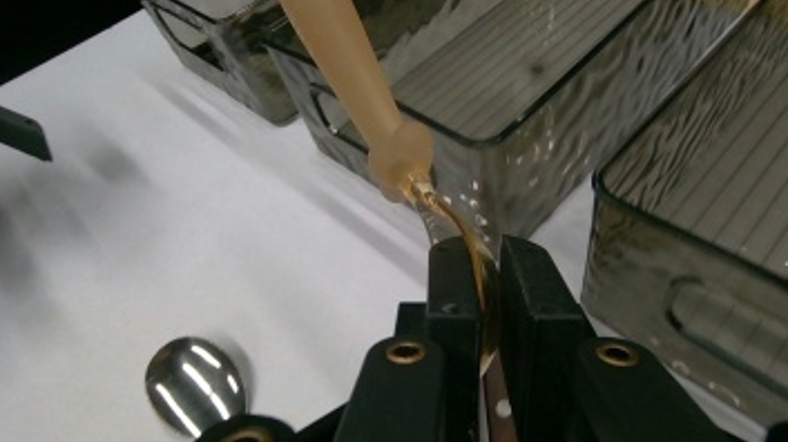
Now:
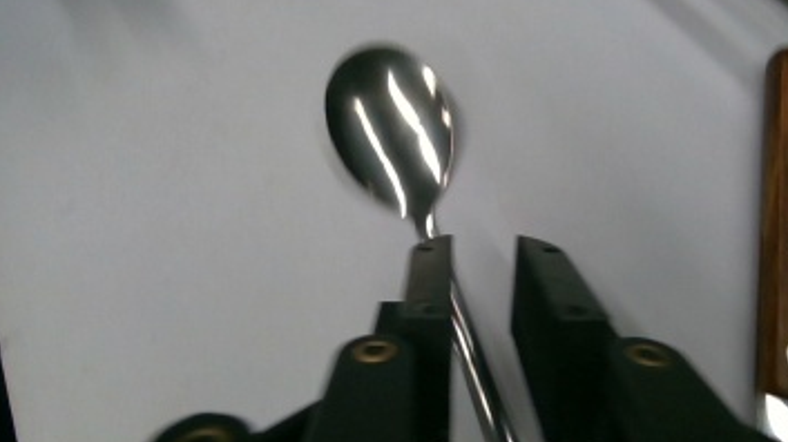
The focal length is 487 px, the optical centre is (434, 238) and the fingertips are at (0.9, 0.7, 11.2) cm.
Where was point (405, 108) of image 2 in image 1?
[198, 379]
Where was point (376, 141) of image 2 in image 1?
[177, 408]
